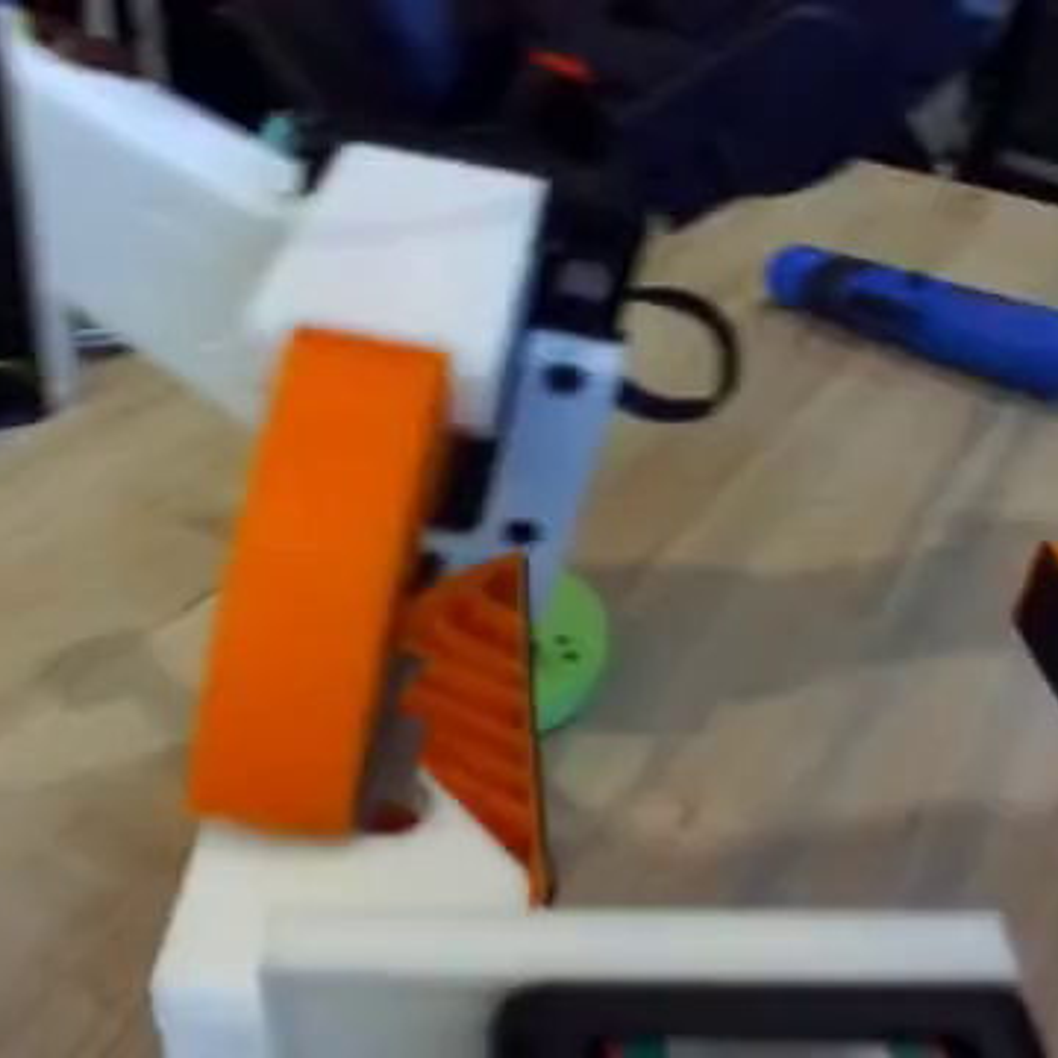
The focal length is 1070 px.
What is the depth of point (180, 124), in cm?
22.9
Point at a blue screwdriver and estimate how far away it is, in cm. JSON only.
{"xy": [1009, 339], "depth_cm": 58.0}
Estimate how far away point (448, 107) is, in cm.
25.7
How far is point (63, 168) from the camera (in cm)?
23.6
